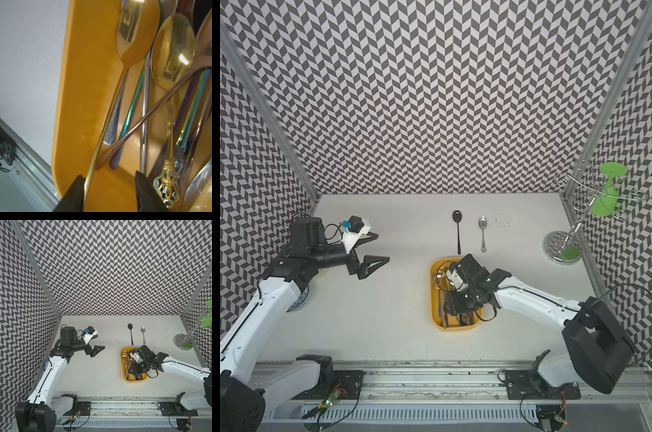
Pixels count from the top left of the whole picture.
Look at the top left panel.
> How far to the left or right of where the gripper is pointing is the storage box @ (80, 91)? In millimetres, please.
Best guess: 24 mm left.
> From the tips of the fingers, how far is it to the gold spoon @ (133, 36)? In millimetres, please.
Something like 114 mm.
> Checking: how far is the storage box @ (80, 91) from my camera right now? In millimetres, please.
Maybe 121 mm.
